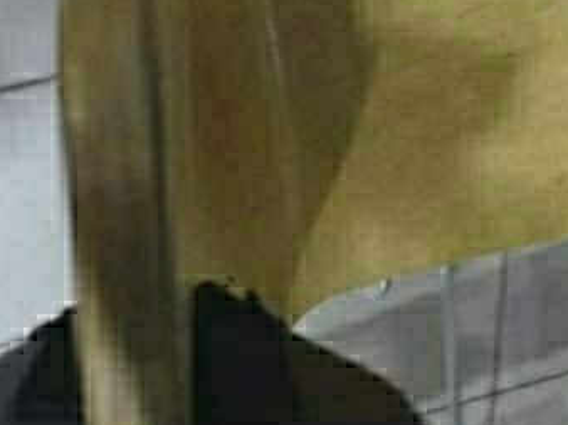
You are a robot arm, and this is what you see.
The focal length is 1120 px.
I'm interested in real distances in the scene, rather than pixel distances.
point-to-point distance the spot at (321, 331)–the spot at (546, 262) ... 0.248 metres
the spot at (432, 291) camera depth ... 1.161 metres
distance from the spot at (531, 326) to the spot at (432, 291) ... 0.143 metres
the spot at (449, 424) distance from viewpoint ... 1.289 metres
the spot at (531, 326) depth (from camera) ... 1.233 metres
